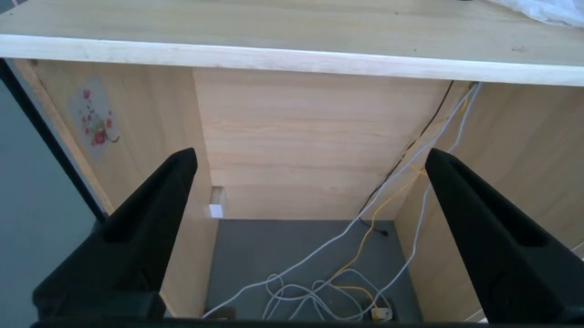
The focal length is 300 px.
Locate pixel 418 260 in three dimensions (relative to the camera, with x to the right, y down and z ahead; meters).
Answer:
(0.442, 0.317, 1.089)

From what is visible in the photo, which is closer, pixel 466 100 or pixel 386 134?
pixel 466 100

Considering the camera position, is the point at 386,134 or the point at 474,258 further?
the point at 386,134

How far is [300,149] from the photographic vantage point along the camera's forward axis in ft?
3.19

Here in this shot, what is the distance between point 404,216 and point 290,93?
26.88 inches

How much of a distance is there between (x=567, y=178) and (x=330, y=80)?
0.54 meters

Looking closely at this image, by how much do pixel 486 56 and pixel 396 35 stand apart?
0.07 m

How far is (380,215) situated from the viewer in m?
1.25

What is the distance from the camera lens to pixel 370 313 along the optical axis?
1055 mm

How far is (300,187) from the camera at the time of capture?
110.5 cm

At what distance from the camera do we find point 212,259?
1105mm

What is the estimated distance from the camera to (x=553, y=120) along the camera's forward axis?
60.8 cm

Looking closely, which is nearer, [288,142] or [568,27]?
[568,27]

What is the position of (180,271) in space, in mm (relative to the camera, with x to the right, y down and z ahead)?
(-262, 229, 699)

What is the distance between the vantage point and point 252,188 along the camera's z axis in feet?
3.59

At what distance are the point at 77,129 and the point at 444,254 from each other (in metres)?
0.98

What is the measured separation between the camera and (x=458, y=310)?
2.890ft

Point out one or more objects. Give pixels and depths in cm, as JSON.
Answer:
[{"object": "counter", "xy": [274, 32], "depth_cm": 22.5}]
